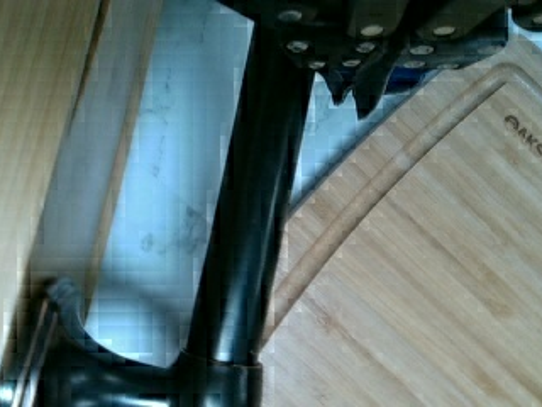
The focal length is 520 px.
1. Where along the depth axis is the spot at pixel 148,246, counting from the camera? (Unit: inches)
8.6in.
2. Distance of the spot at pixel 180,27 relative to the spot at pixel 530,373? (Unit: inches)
8.7in.
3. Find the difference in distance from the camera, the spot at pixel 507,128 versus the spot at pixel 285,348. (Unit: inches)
1.6in.
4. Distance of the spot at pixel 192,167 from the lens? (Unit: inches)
8.9in.
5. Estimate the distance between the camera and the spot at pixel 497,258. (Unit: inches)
9.4in.
